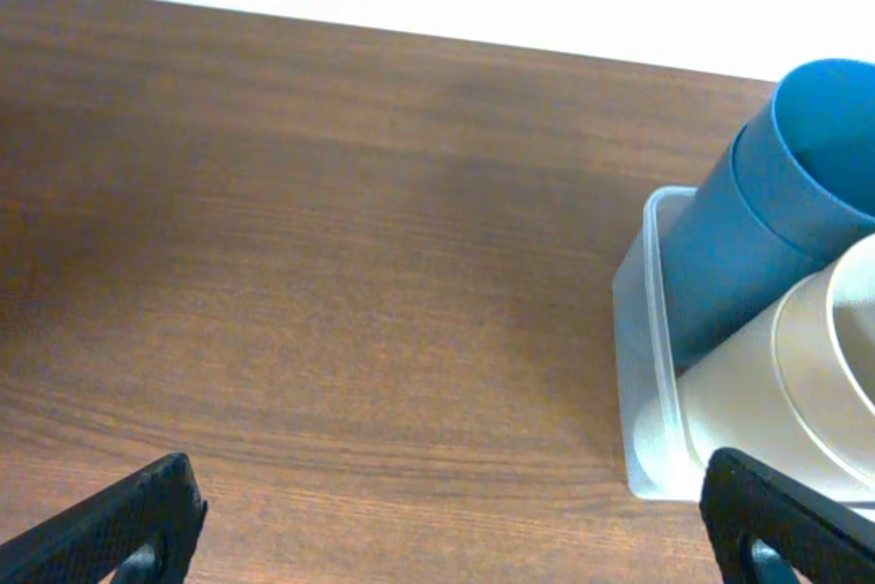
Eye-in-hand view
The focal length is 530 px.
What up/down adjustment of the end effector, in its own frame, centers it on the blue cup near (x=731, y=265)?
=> Move the gripper 0.03 metres down.
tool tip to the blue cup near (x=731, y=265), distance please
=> The blue cup near (x=731, y=265) is 0.22 metres away.
